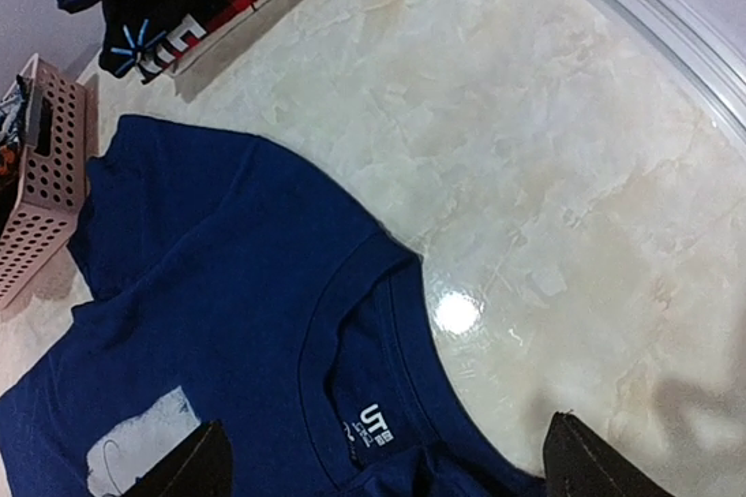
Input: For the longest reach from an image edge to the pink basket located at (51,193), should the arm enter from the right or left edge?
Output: Right
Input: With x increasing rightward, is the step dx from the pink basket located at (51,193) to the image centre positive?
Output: Yes
